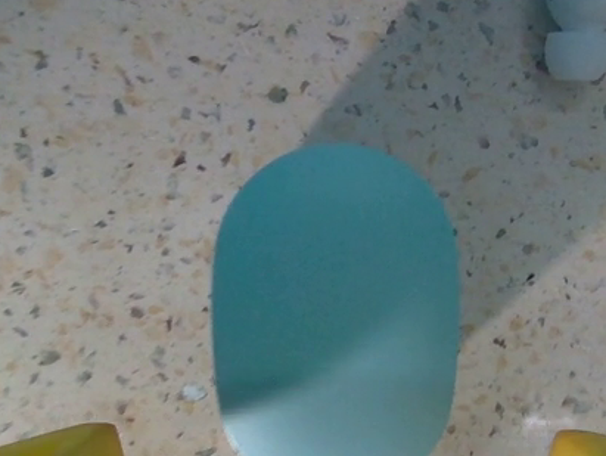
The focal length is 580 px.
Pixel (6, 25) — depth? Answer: About 113 mm
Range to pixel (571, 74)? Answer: About 106 mm
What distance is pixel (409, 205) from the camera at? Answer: About 88 mm
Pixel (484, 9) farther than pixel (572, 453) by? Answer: About 29 mm
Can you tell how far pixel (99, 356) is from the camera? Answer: About 118 mm
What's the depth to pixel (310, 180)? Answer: About 89 mm
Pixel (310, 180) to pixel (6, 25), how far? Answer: About 70 mm
